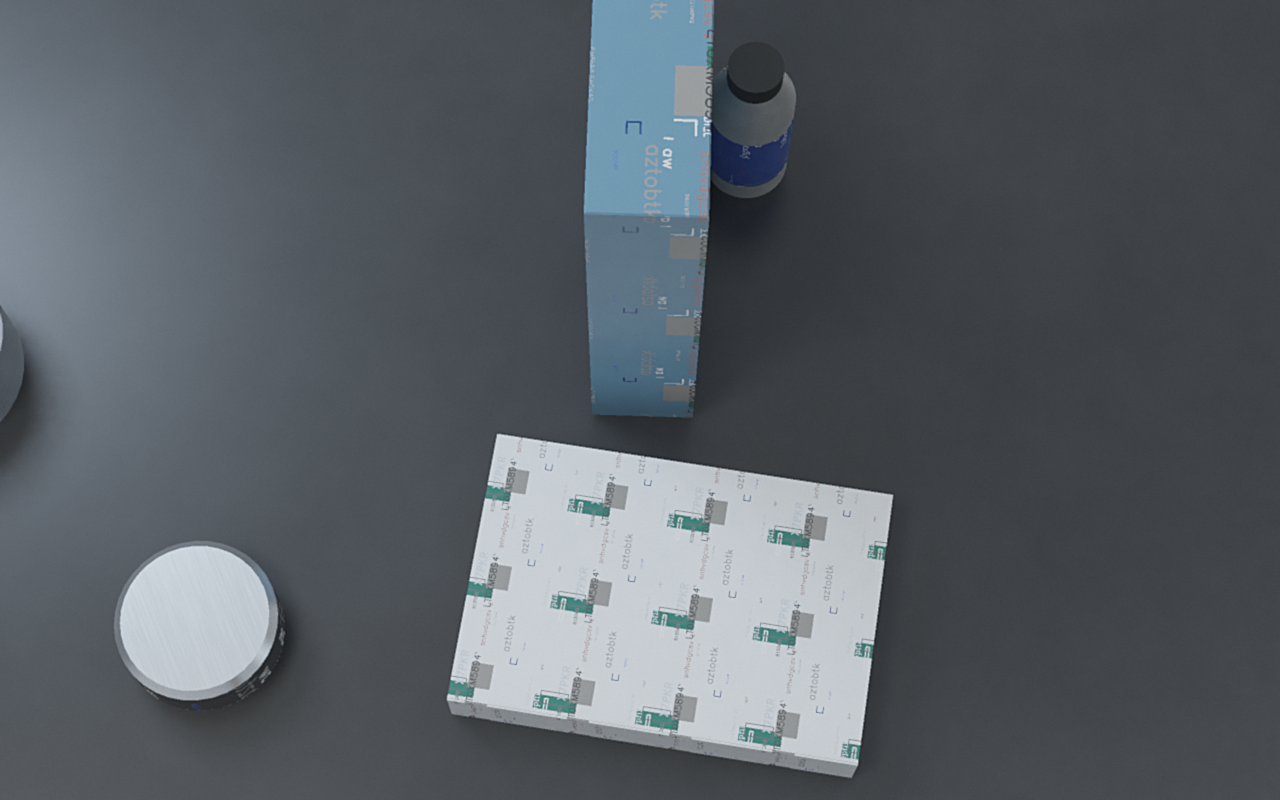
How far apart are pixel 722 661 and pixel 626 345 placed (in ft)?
0.562

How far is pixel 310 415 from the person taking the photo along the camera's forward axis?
1299mm

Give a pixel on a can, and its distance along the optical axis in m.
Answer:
(199,625), 1.223 m

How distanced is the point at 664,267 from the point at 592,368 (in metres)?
0.144

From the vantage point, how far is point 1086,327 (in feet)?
4.325

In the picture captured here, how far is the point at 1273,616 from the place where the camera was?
1264 mm

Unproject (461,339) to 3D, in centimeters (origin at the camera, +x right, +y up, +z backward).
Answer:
(-9.9, 3.4, -131.4)

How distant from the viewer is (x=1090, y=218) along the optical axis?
134.0 cm

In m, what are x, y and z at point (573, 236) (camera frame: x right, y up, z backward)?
(-0.038, 0.092, -1.335)

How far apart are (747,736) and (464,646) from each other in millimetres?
153

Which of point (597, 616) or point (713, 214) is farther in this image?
point (713, 214)

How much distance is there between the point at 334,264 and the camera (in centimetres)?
132.8

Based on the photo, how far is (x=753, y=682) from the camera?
1.214 metres

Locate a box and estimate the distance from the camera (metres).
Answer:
(647, 202), 1.043 metres

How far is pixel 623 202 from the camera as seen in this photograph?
104.3 centimetres

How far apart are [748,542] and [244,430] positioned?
0.937ft

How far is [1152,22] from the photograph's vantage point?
1.382 metres
